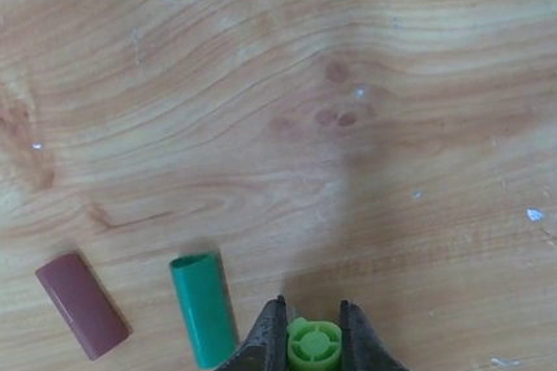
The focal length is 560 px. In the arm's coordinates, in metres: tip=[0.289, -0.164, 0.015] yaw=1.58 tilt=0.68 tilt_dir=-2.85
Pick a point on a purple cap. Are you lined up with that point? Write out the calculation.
Purple cap: at (95, 323)
Spot straight below the gripper: (320, 310)
Error right in the picture ≈ -0.065 m
Error up in the picture ≈ -0.007 m
Picture right, in the arm's axes = (cos(yaw), sin(yaw)) = (cos(1.58), sin(1.58)) = (-0.009, 1.000)
Picture up, in the arm's axes = (-sin(yaw), cos(yaw)) = (-1.000, -0.009)
Move = error right · picture right + error up · picture up = -0.065 · (-0.009, 1.000) + (-0.007) · (-1.000, -0.009) = (0.008, -0.065) m
Goal = tip + move = (0.289, -0.164) + (0.008, -0.065) = (0.297, -0.229) m
Length of the move = √(0.008² + (-0.065)²) = 0.065 m
Lined up (within 0.02 m)? 0.065 ≥ 0.02, so no
